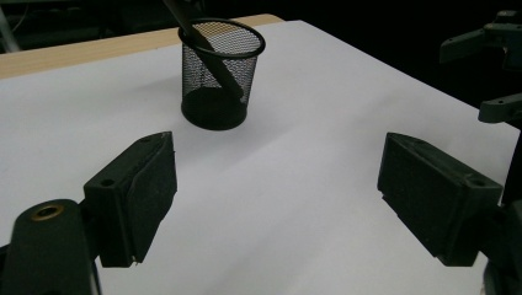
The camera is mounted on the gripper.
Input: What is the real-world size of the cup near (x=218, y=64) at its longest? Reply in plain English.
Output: Based on the photo, the length of the cup near (x=218, y=64) is estimated at 0.128 m.
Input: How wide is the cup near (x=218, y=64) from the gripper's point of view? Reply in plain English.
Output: A gripper closing on the cup near (x=218, y=64) needs an opening of about 0.074 m.
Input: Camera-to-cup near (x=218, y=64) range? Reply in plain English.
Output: The scene depth at the cup near (x=218, y=64) is 0.258 m.
